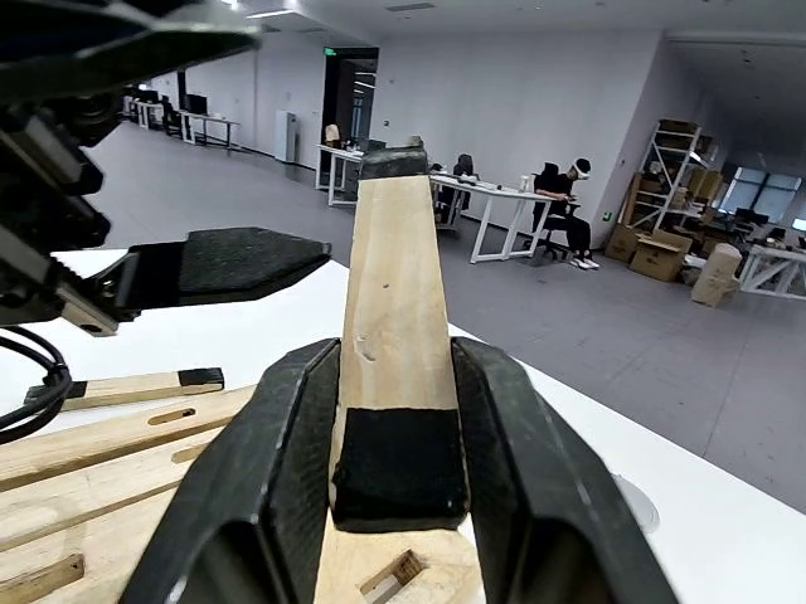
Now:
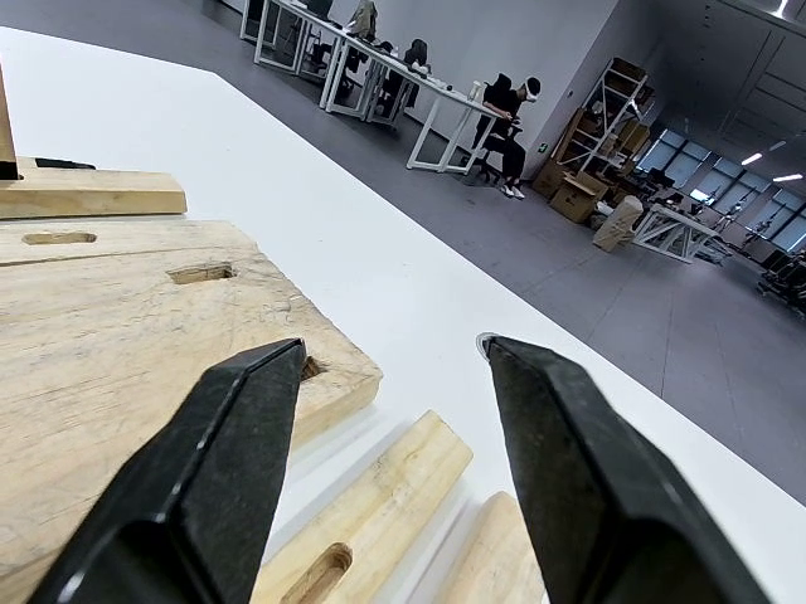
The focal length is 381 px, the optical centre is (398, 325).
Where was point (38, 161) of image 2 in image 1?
[180, 374]
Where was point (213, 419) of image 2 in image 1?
on the gripper
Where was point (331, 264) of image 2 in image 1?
hidden
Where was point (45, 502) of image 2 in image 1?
out of view
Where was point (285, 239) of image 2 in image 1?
hidden
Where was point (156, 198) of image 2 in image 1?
hidden
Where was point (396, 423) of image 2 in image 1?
out of view
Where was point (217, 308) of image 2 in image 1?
hidden
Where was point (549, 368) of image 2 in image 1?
on the gripper
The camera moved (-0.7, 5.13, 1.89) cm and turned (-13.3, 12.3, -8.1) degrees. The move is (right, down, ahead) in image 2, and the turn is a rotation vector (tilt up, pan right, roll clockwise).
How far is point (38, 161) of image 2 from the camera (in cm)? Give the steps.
Match in image 1: (180, 374)
Lens distortion: small
Without the rotation = (180, 374) rotated by (13.3, -12.3, 8.1) degrees = (53, 242)
Parallax in y = 242 - 161 = 81 px
Pixels from centre = 242 - 325 = -83 px
Depth = (focal length * move down - pixels from centre * move ahead) / parallax = (381 * 5.13 - (-83) * 1.89) / 81 = (1954.53 - (-156.87)) / 81 = 2111.4 / 81 = 26.1 cm
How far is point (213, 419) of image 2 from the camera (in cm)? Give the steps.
Match in image 1: it moves with the camera, so can't triangulate
Depth by eye ≈ 6.1 cm
